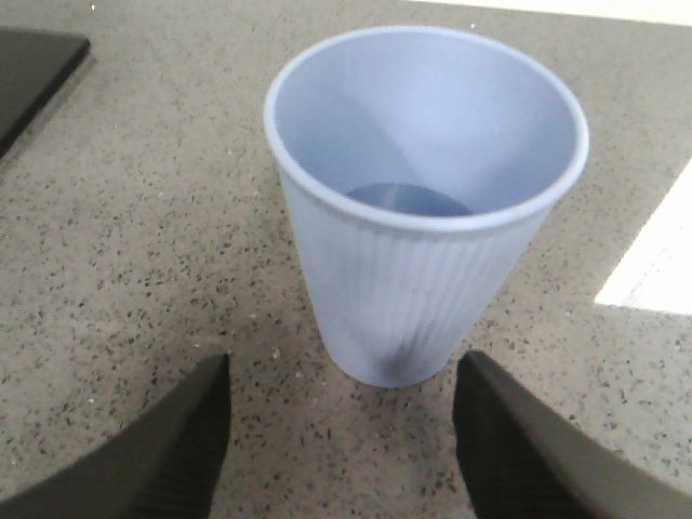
### From the camera's point of view, is the surface at (430, 140) or the surface at (92, 189) farther away?
surface at (92, 189)

### Which object has the greater depth, the surface at (586, 269) or the surface at (322, 189)?
surface at (586, 269)

### distance camera the surface at (677, 302)
(in meters)
0.235

### Which is more close to camera, the surface at (484, 412) or the surface at (108, 70)?
surface at (484, 412)

### Please compute the straight-line distance between the surface at (322, 189) and the surface at (586, 269). (in meters)
0.172

